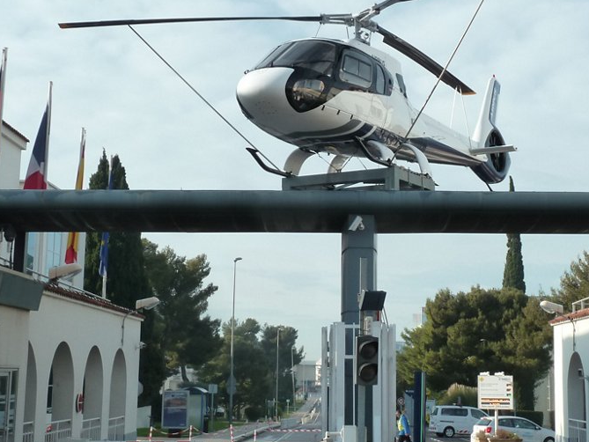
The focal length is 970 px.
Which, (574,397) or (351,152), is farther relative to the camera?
(574,397)

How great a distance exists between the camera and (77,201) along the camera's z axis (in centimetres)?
1727

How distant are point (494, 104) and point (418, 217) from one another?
1055 centimetres

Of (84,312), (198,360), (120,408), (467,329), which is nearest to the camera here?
(84,312)

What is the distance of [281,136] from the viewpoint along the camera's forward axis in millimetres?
19439

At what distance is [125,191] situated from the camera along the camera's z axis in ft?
56.7

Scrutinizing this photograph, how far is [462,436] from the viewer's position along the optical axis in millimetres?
46821

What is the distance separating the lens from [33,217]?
1803 cm

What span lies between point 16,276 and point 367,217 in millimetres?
6262

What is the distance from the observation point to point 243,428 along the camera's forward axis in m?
54.3

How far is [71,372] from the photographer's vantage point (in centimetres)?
2289

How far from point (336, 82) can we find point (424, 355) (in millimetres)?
41818

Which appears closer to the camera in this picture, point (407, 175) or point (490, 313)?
point (407, 175)

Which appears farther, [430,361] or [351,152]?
[430,361]

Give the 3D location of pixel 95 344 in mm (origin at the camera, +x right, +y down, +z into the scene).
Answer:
(-4967, 3088, 24733)

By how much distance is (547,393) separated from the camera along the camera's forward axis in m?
66.2

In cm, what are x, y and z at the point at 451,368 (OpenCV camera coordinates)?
(935, 880, 5775)

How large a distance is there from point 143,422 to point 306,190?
32.7m

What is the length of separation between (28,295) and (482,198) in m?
8.46

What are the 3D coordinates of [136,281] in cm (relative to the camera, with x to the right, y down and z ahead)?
(-797, 304, 4983)

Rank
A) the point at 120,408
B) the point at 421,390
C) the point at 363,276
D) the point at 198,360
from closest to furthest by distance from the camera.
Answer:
1. the point at 421,390
2. the point at 363,276
3. the point at 120,408
4. the point at 198,360

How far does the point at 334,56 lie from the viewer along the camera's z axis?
742 inches

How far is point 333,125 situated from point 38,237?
74.2 feet
